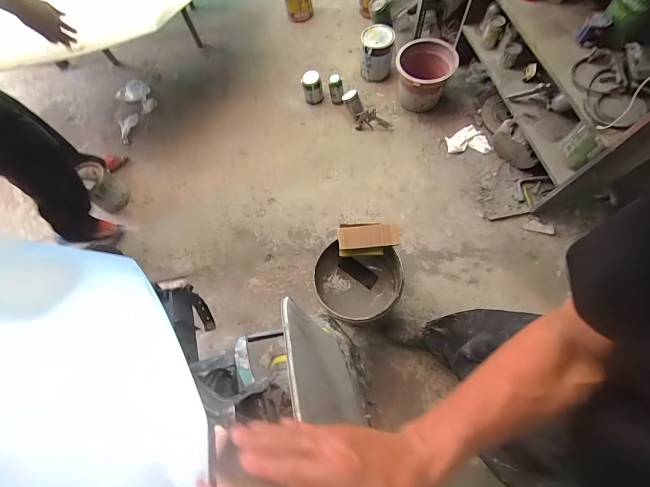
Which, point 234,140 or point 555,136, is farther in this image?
point 234,140

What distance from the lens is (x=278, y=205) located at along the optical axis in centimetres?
165.1

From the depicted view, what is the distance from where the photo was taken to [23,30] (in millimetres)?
975

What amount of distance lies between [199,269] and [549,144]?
5.297 feet

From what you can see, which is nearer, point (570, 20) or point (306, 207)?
point (570, 20)

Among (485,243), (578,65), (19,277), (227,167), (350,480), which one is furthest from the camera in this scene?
(227,167)

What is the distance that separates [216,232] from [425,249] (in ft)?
3.36

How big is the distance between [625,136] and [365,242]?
78.8 cm

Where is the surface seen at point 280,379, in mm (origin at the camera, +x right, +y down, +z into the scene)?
(-111, 338, 789)

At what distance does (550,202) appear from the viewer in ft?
4.18

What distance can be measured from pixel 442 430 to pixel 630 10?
4.274 feet

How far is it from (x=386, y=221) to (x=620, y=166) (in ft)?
2.78

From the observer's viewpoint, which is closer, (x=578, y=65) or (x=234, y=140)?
(x=578, y=65)

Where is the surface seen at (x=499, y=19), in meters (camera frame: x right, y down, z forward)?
(0.704, -0.904, 1.282)

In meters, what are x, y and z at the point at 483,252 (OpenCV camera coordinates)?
(0.707, 0.040, 1.413)

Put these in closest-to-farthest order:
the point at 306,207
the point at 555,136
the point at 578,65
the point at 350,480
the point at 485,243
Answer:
1. the point at 350,480
2. the point at 578,65
3. the point at 555,136
4. the point at 485,243
5. the point at 306,207

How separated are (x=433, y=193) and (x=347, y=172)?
451mm

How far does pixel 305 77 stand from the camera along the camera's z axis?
66.06 inches

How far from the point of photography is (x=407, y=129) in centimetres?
168.2

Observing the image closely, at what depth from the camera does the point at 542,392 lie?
0.31 metres

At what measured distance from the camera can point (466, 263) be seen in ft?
4.63

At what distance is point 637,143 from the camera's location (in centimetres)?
89.0

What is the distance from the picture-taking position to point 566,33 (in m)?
1.06
